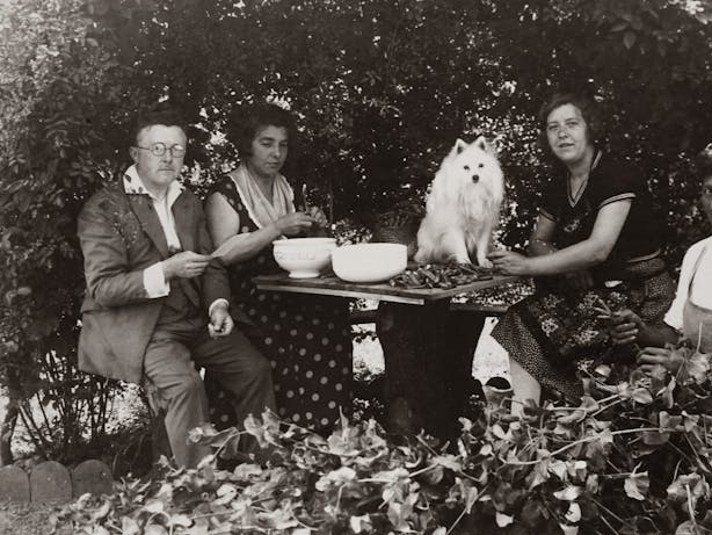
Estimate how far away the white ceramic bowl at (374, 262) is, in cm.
364.1
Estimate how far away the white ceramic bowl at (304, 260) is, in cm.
383.2
